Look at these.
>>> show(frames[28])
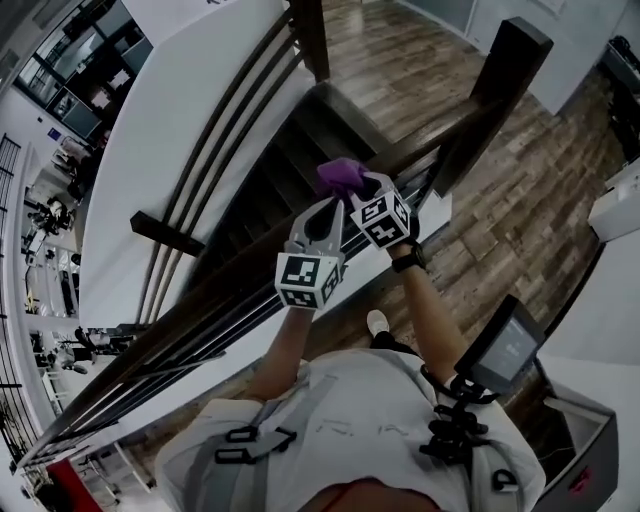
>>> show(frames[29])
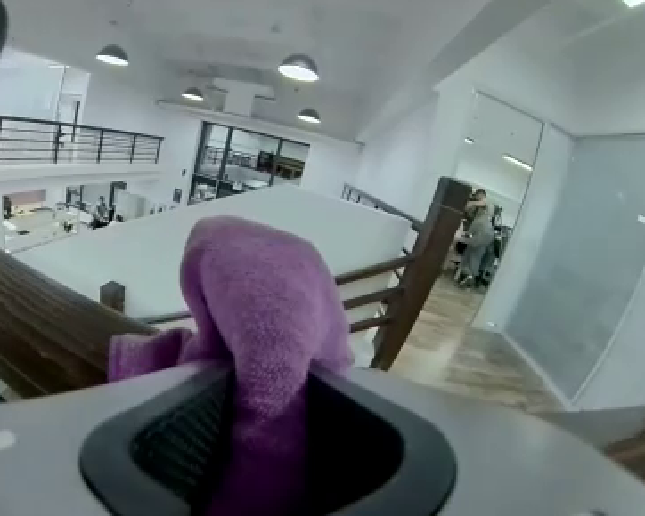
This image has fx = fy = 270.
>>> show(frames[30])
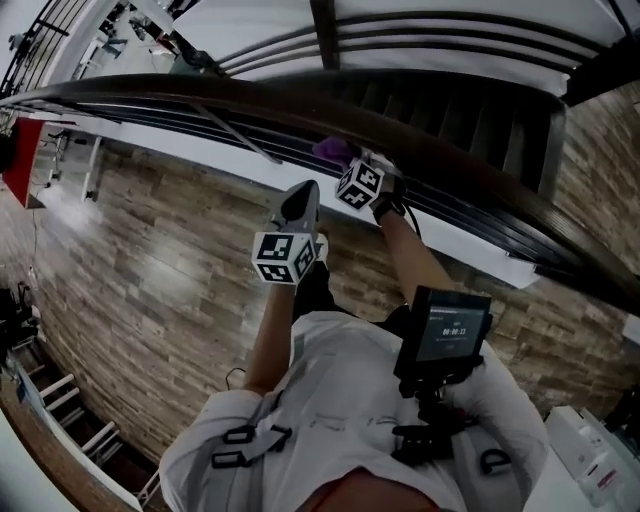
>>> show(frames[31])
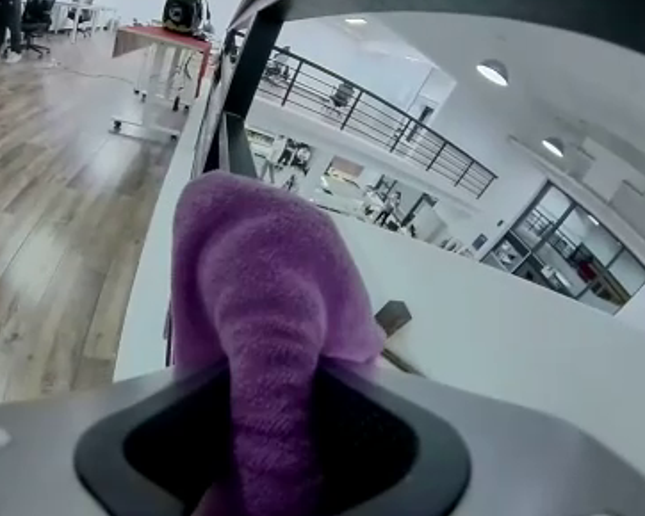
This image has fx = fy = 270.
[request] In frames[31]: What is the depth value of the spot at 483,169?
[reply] around 6.53 m
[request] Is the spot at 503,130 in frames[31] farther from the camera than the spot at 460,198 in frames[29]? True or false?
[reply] true
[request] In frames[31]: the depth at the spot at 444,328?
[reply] around 1.58 m
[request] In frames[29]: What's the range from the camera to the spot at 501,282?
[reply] around 2.75 m
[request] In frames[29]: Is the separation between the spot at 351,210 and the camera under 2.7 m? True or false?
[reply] true
